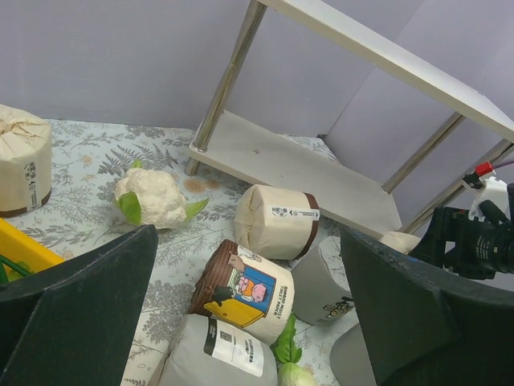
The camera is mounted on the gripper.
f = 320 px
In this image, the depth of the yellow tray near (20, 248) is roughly 0.350 m.
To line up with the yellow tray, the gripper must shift left.
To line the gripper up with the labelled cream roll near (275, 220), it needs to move 0.039 m right.
